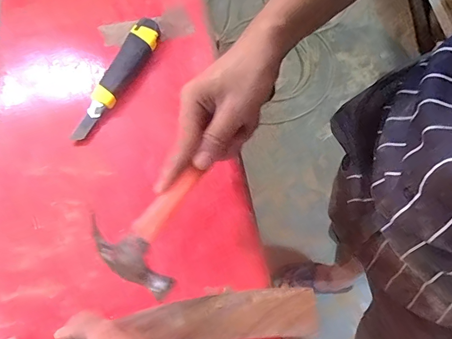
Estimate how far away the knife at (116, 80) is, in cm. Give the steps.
Edge pixels: (154, 20), (79, 141)
Actual size across the view ≈ 18.3 cm
Size in pixels = √((154 - 79)² + (141 - 20)²) = 142 px
Focal length ≈ 370 px
Distance = focal length × actual size / size in pixels = 370 × 18.3 / 142 = 47.7 cm
